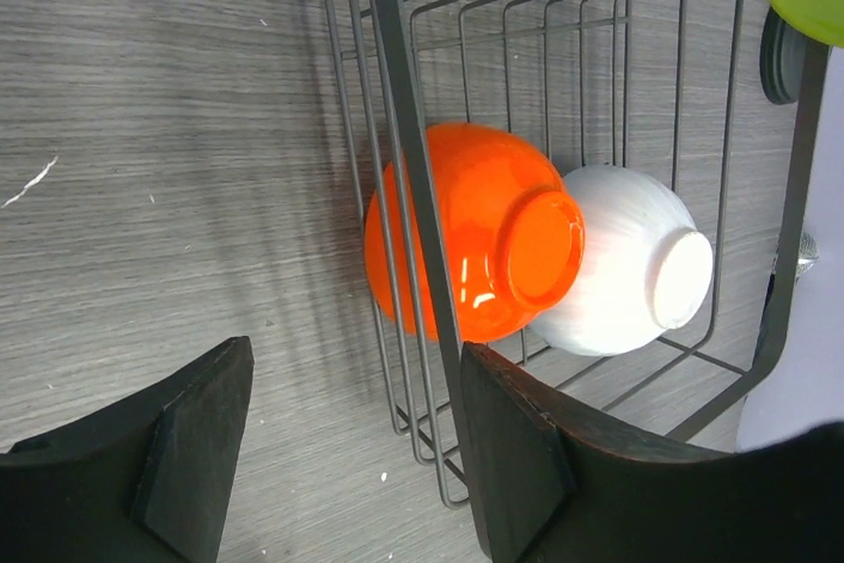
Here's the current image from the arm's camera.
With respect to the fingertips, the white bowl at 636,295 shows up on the right side of the frame.
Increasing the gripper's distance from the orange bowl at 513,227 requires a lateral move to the left.
